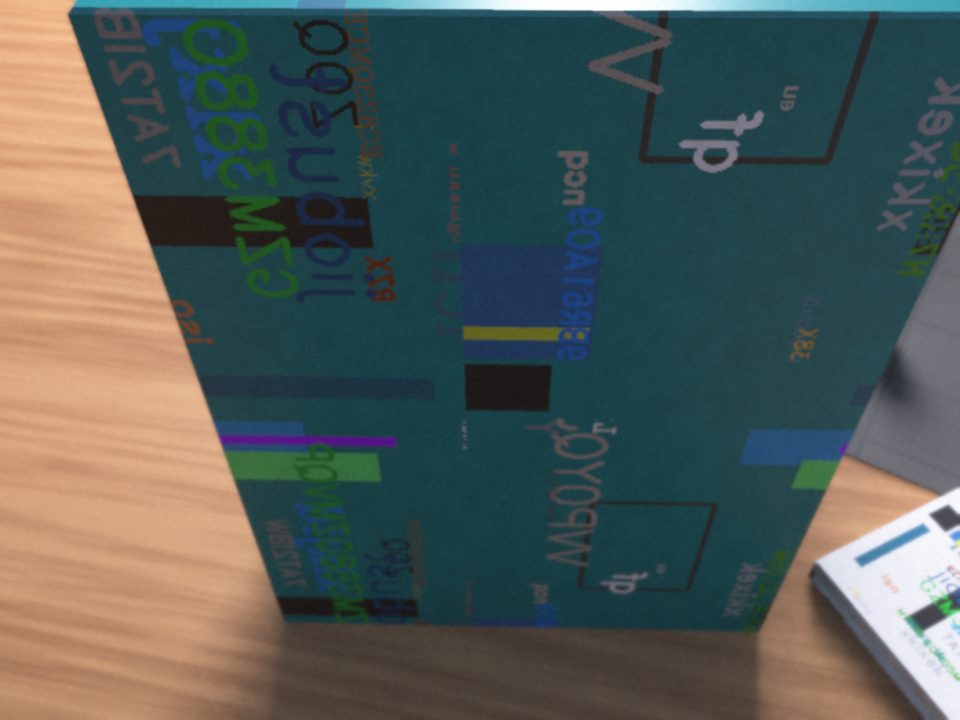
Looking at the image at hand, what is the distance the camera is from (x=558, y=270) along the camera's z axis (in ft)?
0.61

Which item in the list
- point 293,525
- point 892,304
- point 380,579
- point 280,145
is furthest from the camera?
point 380,579

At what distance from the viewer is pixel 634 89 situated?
155 millimetres

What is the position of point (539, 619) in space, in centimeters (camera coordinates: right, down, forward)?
(1.9, 8.3, 29.7)

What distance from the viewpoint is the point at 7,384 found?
1.229 feet

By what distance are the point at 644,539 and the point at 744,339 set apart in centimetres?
8.3

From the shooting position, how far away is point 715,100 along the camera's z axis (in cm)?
15.6

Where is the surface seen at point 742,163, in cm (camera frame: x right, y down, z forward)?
(4.7, -3.5, 16.5)

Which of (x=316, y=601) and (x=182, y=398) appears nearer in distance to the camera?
(x=316, y=601)

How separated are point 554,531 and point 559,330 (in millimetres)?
81

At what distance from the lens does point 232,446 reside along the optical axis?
232 mm

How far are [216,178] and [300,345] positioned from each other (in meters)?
0.05

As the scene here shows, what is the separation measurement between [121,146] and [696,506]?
0.542 feet

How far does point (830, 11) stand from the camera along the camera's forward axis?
14.5 centimetres

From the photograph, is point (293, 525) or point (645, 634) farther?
point (645, 634)

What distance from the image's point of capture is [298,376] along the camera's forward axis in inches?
8.34

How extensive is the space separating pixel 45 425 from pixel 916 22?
0.33m

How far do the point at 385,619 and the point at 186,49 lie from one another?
20.1cm

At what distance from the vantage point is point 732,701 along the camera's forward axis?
28.6 cm

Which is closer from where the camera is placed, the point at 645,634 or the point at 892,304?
the point at 892,304

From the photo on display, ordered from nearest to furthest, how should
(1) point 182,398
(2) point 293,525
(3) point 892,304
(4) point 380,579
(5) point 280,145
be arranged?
(5) point 280,145, (3) point 892,304, (2) point 293,525, (4) point 380,579, (1) point 182,398

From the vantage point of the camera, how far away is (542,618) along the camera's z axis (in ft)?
0.97

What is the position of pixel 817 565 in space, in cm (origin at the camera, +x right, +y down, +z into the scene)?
(11.1, 6.8, 30.5)
